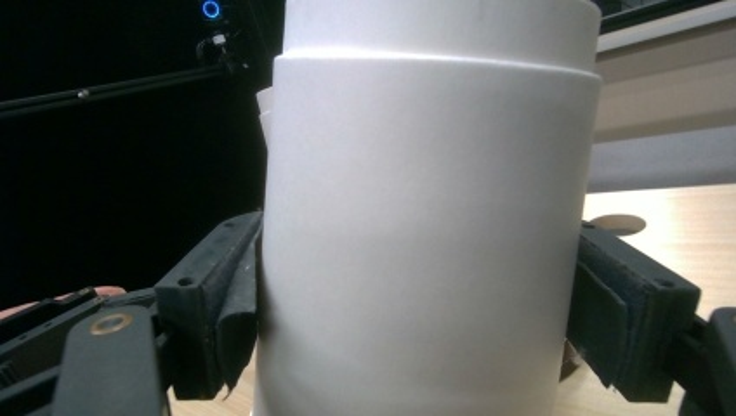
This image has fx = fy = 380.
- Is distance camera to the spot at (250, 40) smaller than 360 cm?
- yes
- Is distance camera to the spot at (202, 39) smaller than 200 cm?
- yes
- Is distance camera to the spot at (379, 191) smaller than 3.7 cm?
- no
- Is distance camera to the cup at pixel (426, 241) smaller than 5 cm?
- no
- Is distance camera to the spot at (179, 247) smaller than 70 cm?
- no
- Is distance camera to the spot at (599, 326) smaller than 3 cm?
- no
